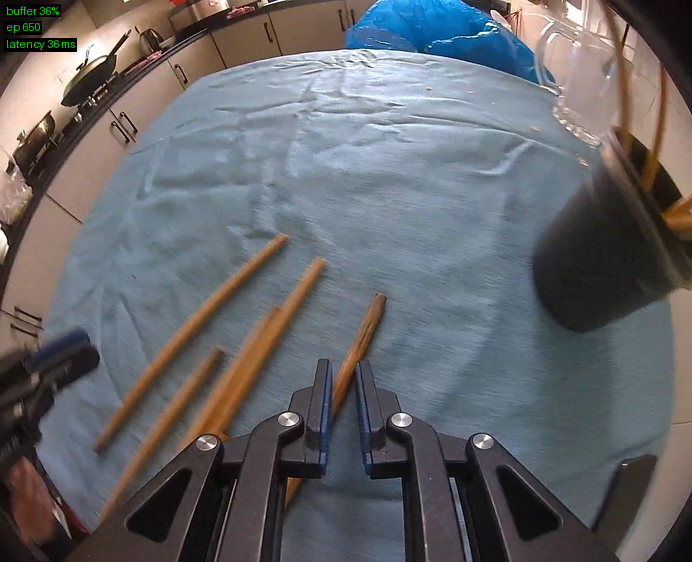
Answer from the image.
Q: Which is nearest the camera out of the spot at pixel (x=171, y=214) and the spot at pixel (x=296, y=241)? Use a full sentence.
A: Of the spot at pixel (x=296, y=241) and the spot at pixel (x=171, y=214), the one nearer the lens is the spot at pixel (x=296, y=241).
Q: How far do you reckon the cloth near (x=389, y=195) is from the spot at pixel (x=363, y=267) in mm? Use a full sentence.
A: The distance from the cloth near (x=389, y=195) to the spot at pixel (x=363, y=267) is 56mm.
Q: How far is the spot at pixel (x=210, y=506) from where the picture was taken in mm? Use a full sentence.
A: The camera sees the spot at pixel (x=210, y=506) at a depth of 48mm.
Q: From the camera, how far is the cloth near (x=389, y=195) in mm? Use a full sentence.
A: Measured from the camera, the cloth near (x=389, y=195) is 162mm away.
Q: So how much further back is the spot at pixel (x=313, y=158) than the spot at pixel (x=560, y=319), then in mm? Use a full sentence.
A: The depth gap between the spot at pixel (x=560, y=319) and the farther spot at pixel (x=313, y=158) is 64mm.
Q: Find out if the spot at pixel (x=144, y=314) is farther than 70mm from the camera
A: Yes
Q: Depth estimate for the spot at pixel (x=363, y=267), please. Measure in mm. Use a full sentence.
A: The camera is separated from the spot at pixel (x=363, y=267) by 147mm.
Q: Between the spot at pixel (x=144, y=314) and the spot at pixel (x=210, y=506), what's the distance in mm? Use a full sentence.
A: The straight-line distance between the spot at pixel (x=144, y=314) and the spot at pixel (x=210, y=506) is 160mm.
